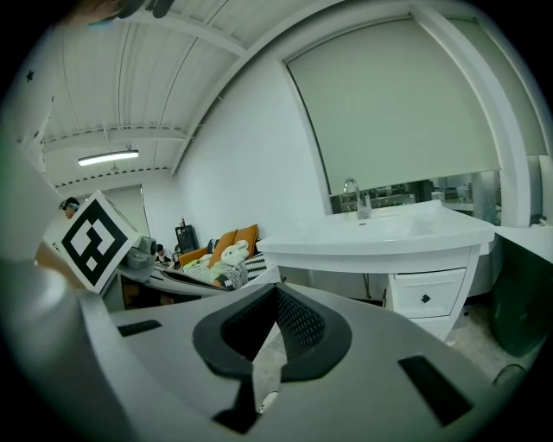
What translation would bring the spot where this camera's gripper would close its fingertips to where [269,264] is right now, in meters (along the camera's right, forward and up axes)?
(-0.029, 0.632, -0.209)

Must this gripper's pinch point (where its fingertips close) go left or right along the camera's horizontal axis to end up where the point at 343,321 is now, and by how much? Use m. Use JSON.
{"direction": "right", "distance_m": 0.042}

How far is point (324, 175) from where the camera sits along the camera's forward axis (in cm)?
104.2

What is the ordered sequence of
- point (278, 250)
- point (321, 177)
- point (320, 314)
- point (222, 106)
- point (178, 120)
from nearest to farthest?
point (320, 314), point (278, 250), point (321, 177), point (222, 106), point (178, 120)

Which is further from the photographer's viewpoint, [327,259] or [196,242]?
[196,242]

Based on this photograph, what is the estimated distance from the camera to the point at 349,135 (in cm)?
84.1

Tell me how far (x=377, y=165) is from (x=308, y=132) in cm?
59.8

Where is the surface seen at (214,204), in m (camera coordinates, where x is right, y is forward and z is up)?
(-0.971, 1.979, 0.251)

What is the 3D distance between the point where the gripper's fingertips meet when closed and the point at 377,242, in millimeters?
417

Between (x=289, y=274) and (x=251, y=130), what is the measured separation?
1.398 m

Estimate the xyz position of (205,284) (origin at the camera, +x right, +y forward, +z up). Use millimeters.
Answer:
(-86, 140, -80)

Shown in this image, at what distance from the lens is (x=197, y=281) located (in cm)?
14.4

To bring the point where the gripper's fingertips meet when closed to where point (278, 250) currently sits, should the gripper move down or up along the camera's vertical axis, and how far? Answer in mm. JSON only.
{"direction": "down", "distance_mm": 97}

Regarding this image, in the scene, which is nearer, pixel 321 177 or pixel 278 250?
pixel 278 250

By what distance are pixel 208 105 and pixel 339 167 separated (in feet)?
6.781

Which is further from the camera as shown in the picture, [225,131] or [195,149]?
[195,149]

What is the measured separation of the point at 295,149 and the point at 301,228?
63.5cm

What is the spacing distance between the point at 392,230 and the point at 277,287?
740mm

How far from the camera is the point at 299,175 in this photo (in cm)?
101.4

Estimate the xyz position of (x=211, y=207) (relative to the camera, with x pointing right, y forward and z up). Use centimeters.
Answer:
(-108.2, 207.5, 20.6)

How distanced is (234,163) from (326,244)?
4.781 ft

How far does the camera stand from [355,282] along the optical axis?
86.1 centimetres

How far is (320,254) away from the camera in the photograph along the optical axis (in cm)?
48.8

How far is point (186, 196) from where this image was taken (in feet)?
9.485

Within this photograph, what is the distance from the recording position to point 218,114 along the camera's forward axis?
1542 mm

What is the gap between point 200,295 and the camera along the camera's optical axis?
4.25 inches

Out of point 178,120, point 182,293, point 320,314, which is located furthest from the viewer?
point 178,120
